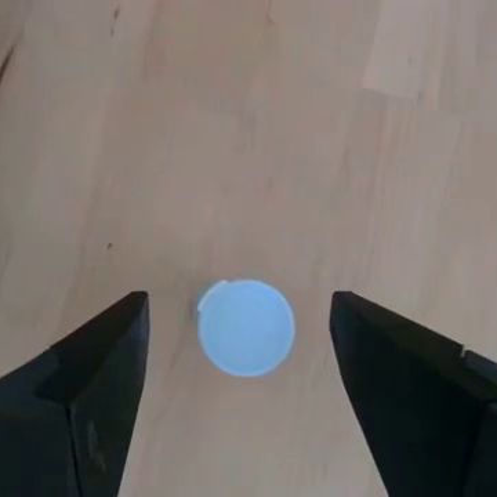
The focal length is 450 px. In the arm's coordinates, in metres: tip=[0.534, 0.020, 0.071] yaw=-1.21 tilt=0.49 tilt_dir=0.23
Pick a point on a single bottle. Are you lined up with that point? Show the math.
Single bottle: pixel (246, 327)
Going straight down, the gripper lands at: (233, 320)
Offset right in the picture ≈ 0.003 m
Offset up in the picture ≈ -0.002 m
Picture right, in the arm's axes = (cos(yaw), sin(yaw)) = (cos(-1.21), sin(-1.21)) = (0.353, -0.936)
Picture up, in the arm's axes = (-sin(yaw), cos(yaw)) = (0.936, 0.353)
Move = offset right * picture right + offset up * picture up = 0.003 * (0.353, -0.936) + (-0.002) * (0.936, 0.353) = (-0.001, -0.004) m
Goal = tip + move = (0.534, 0.020) + (-0.001, -0.004) = (0.533, 0.016) m
Length of the move = sqrt((-0.001)^2 + (-0.004)^2) = 0.004 m
Lined up (within 0.02 m)? 0.004 < 0.02, so yes
